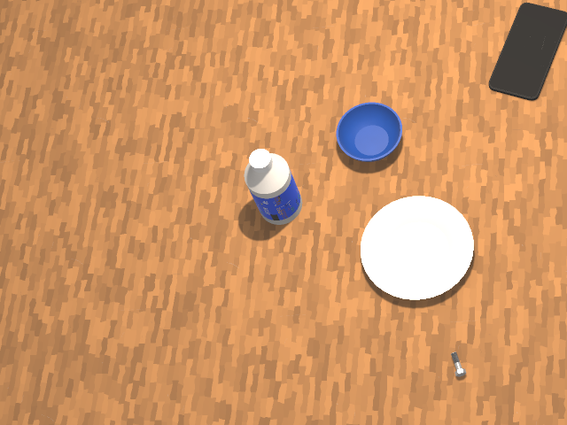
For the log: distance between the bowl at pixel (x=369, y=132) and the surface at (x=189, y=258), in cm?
32 cm
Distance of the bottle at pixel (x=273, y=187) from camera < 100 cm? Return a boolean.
false
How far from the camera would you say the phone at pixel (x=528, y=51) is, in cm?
187 cm
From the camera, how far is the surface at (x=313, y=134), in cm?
189 cm
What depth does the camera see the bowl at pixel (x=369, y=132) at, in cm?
187 cm
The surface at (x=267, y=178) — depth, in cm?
173 cm
